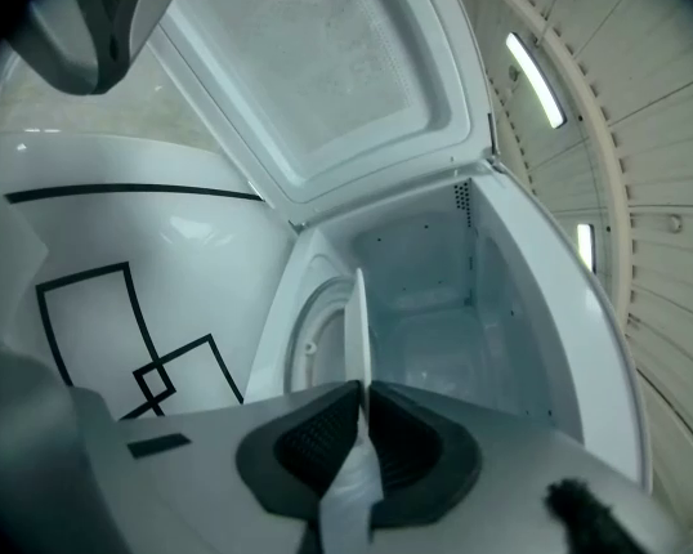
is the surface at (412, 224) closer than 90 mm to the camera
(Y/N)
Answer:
N
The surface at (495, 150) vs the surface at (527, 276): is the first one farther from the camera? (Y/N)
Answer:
Y
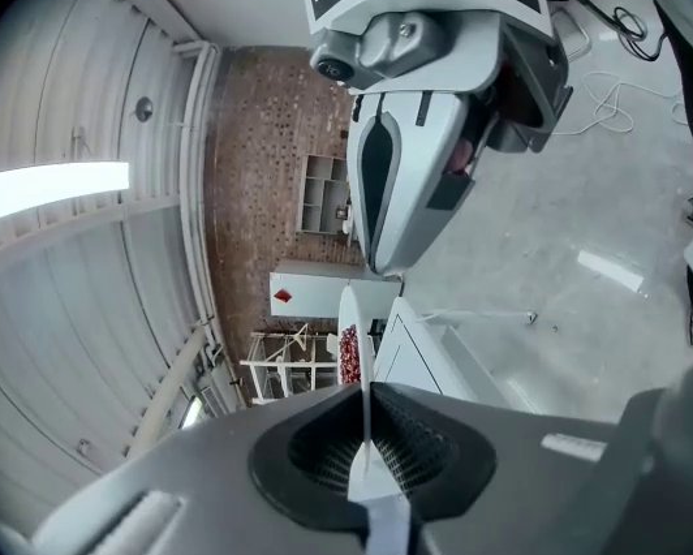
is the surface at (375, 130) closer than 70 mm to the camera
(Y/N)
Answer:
N
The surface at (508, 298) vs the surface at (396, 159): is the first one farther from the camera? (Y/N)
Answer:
Y
